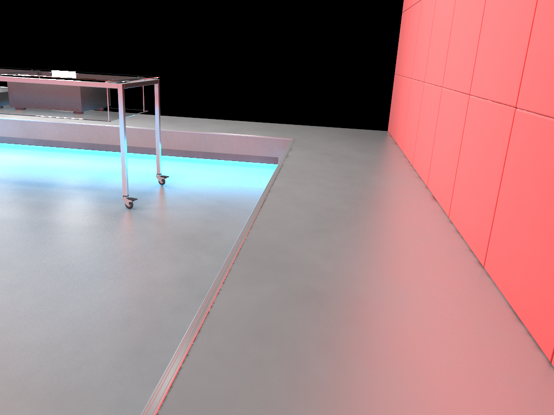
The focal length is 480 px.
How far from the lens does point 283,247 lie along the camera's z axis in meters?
1.60

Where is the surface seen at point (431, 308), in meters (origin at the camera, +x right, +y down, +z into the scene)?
(0.40, 0.26, 1.25)

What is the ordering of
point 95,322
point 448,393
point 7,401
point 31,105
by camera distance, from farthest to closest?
point 31,105 → point 95,322 → point 7,401 → point 448,393

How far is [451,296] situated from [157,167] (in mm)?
2259

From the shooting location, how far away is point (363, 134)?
4069mm

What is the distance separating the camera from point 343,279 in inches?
54.6

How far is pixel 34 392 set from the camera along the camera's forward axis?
4.04 feet

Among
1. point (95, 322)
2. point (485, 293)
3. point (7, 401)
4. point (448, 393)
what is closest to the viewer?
point (448, 393)

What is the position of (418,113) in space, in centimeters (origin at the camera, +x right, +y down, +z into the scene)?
(85, -56, 289)

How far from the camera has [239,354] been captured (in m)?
1.02

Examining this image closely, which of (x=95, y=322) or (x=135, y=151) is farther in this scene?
(x=135, y=151)

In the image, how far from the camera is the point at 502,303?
130cm

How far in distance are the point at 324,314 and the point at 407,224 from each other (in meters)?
0.82

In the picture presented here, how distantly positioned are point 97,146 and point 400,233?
3.11 metres

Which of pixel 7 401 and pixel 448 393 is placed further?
pixel 7 401

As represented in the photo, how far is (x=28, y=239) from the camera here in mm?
2179

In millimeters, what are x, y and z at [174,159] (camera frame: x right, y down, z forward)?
(-840, -397, 3931)

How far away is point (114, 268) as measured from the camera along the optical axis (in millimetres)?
1939

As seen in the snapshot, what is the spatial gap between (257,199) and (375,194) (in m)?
0.90

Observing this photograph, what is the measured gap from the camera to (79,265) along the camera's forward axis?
196 cm

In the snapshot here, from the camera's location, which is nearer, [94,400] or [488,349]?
[488,349]

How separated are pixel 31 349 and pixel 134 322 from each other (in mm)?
306

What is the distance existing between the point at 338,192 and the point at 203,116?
8.38 feet
